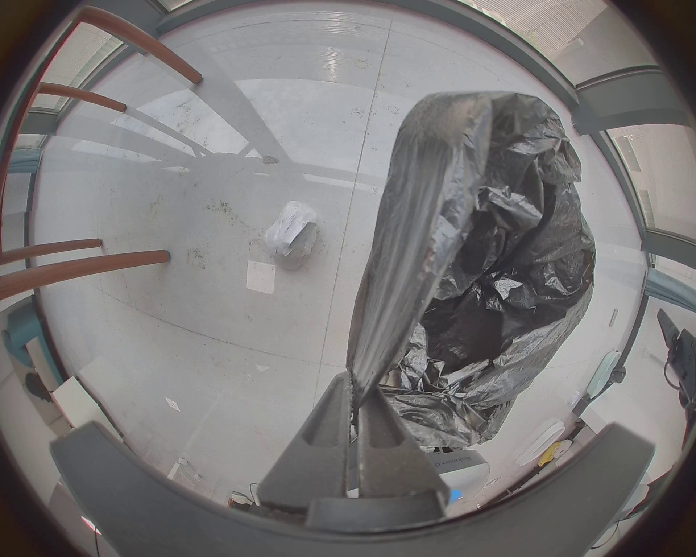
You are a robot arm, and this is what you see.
**How much distance separates the camera from point (x=207, y=405)?**
44.2cm.

**how far is point (x=186, y=226) from point (x=194, y=346) in real life**
30.0cm.

**Which is more close to camera, point (x=203, y=308) or point (x=186, y=226)?**
Point (x=186, y=226).

**Is point (x=194, y=346) in excess of 19cm from the lens?**
Yep.

**Point (x=203, y=308) from point (x=207, y=405), distance?**
36.4cm.

**Can you tell how far point (x=209, y=219) is from the camera?**
31.3cm.

